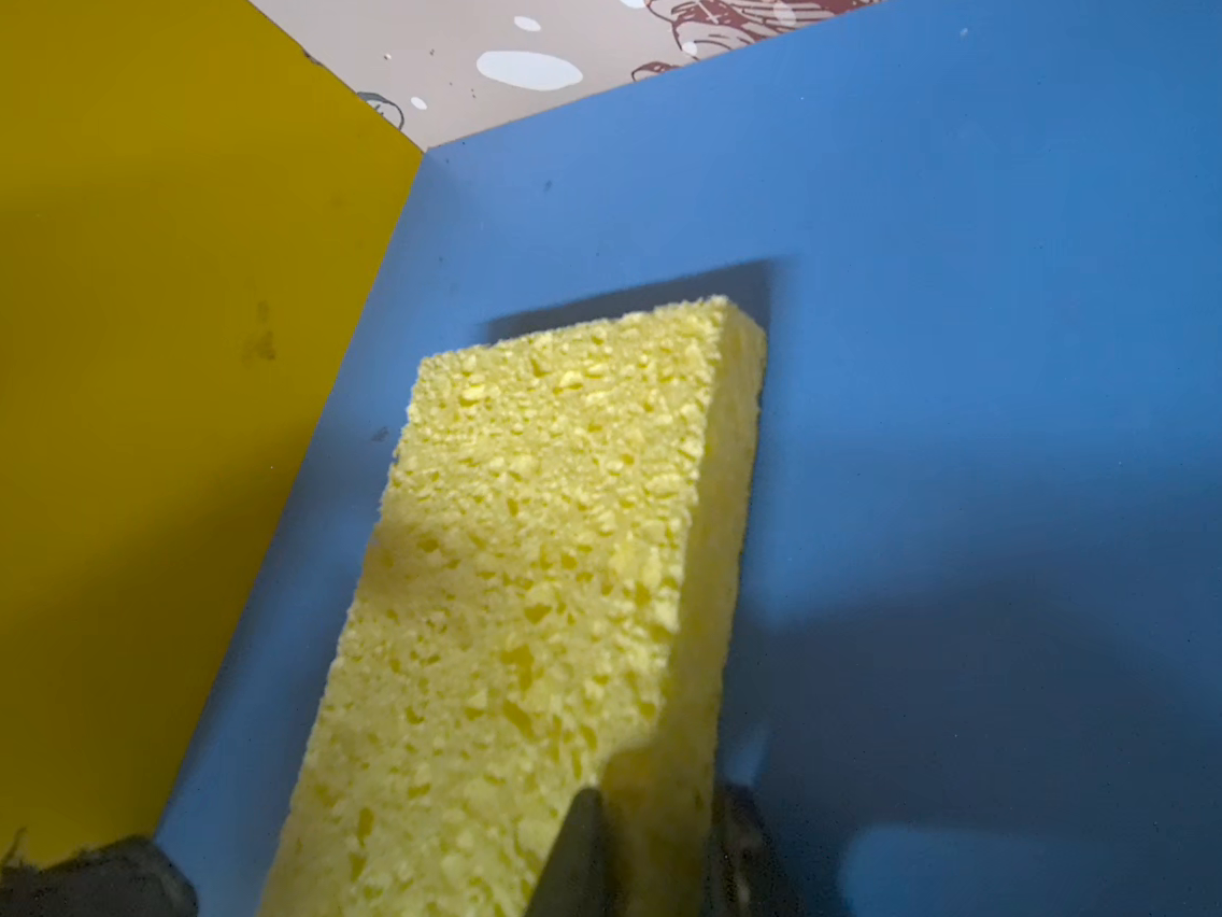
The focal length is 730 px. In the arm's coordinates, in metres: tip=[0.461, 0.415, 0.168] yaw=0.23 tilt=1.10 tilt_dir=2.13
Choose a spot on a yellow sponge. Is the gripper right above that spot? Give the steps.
Yellow sponge: pixel (527, 673)
Spot straight below the gripper: (665, 825)
Gap right in the image ≈ -0.019 m
Gap up in the image ≈ 0.019 m
Image right, in the arm's axes = (cos(yaw), sin(yaw)) = (cos(0.23), sin(0.23)) = (0.974, 0.228)
Image up, in the arm's axes = (-sin(yaw), cos(yaw)) = (-0.228, 0.974)
Move = gap right × image right + gap up × image up = -0.019 × (0.974, 0.228) + 0.019 × (-0.228, 0.974) = (-0.023, 0.014) m
Target = tip + move = (0.461, 0.415) + (-0.023, 0.014) = (0.438, 0.429) m
Length of the move = √((-0.023)² + 0.014²) = 0.027 m
Lined up (within 0.02 m)? 0.027 ≥ 0.02, so no
